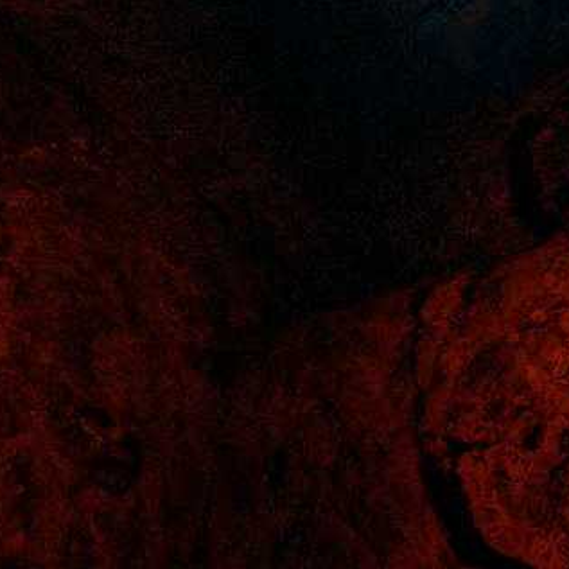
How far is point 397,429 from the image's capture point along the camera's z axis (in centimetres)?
180

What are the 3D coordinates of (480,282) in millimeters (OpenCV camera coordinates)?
(628, 3, 1990)

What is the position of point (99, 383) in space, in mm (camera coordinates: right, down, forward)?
(-661, 353, 1945)

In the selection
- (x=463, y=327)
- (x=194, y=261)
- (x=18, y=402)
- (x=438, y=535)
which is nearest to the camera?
(x=438, y=535)

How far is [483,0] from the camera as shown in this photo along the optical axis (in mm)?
7491

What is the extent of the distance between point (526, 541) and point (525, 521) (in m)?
0.05

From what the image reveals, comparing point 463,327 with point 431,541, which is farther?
point 463,327

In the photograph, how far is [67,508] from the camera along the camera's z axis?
1.68 m

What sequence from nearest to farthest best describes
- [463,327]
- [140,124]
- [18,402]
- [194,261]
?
[18,402] → [463,327] → [194,261] → [140,124]

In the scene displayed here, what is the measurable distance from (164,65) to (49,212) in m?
1.24

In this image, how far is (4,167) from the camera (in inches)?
83.6

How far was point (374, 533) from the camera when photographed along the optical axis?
5.74 ft

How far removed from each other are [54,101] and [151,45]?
0.74m

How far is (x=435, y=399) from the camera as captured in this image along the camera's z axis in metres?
1.78

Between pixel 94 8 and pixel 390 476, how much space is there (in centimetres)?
260

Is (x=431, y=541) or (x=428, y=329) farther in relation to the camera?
(x=428, y=329)

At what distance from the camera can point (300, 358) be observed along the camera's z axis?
7.08 feet

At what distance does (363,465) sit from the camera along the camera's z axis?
5.97 ft

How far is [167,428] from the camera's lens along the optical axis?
202 cm

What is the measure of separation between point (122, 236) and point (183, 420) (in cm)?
80

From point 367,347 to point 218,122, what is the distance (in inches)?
64.8

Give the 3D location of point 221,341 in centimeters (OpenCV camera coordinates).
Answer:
(-27, 25, 236)

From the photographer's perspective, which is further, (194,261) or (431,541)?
(194,261)
